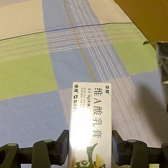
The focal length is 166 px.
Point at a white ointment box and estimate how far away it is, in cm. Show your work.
Pixel: (91, 120)
Edges: (68, 129), (111, 131)
Size in pixels = √((111 - 68)² + (131 - 129)²) = 43 px
Physical size ≈ 4.1 cm
Distance = focal length × physical size / size in pixels = 166 × 4.1 / 43 = 15.8 cm
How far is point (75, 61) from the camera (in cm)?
33.2
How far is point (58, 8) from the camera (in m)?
0.42
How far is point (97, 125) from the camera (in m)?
0.16
